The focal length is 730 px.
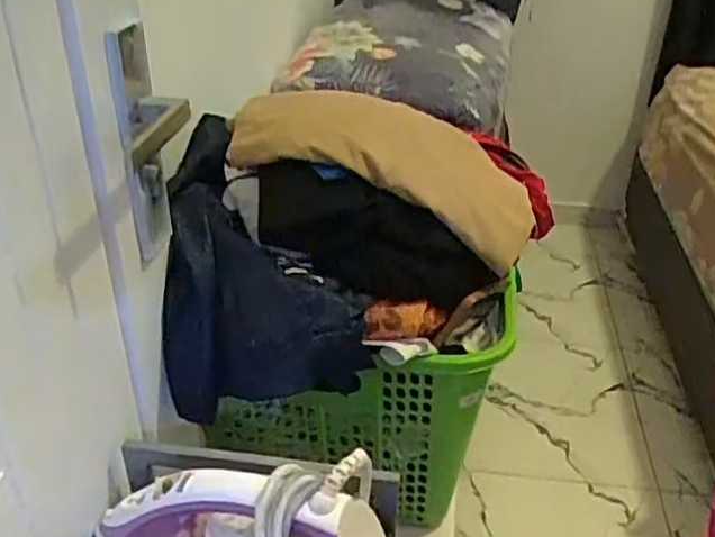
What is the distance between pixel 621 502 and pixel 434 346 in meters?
0.96

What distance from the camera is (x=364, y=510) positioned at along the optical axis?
57.2 cm

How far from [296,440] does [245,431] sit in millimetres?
62

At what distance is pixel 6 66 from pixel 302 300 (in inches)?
13.07

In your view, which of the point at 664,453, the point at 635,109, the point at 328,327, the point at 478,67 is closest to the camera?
the point at 328,327

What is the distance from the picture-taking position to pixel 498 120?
49.21 inches

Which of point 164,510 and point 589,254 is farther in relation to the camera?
point 589,254

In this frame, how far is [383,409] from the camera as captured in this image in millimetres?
826

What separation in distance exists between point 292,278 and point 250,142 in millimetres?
170

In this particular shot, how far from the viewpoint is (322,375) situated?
0.74 metres

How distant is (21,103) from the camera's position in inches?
18.96

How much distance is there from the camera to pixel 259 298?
2.307 ft

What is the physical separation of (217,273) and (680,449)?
4.353 ft

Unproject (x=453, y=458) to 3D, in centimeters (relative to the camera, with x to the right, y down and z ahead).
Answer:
(11.8, 23.5, 89.7)

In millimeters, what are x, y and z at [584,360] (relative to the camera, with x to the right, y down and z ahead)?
(584, 236, 1865)

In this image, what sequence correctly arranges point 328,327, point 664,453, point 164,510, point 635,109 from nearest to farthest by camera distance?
point 164,510 < point 328,327 < point 664,453 < point 635,109

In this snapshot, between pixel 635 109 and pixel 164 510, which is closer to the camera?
pixel 164 510

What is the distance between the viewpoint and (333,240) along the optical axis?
75.8 cm

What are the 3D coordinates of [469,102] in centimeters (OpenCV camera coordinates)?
(18.7, -27.7, 121.6)

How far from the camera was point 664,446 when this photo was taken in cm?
163.3

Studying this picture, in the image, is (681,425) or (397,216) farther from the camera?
(681,425)

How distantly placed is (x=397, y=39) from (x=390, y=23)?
0.136 feet

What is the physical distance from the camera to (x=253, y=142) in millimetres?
789
